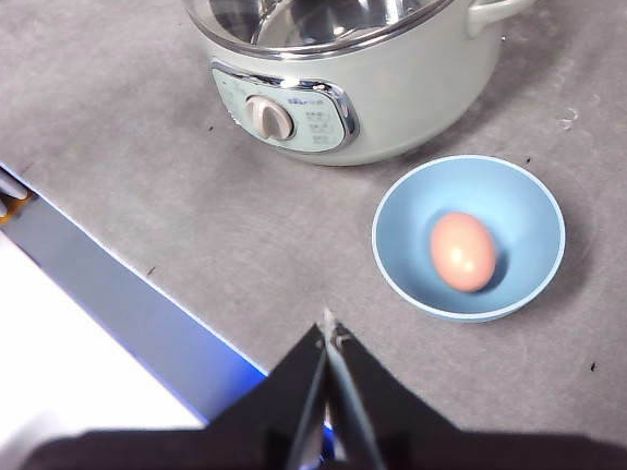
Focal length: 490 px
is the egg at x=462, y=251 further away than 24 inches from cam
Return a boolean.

False

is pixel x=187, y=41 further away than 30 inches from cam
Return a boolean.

False

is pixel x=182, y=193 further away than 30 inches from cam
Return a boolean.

False

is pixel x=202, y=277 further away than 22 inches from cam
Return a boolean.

False

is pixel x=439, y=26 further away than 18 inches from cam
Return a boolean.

False

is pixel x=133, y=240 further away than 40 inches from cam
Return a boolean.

False

